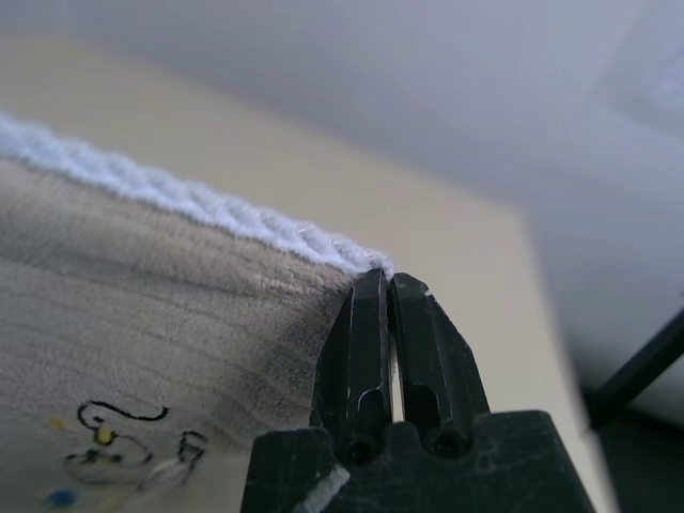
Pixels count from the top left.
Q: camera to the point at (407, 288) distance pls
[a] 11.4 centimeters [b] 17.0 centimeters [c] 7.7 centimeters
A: [a] 11.4 centimeters
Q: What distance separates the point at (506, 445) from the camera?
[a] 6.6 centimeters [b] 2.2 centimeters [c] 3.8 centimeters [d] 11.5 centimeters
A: [a] 6.6 centimeters
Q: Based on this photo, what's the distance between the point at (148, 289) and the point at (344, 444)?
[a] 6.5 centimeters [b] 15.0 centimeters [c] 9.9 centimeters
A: [c] 9.9 centimeters
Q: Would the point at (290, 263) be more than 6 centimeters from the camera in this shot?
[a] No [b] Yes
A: [b] Yes
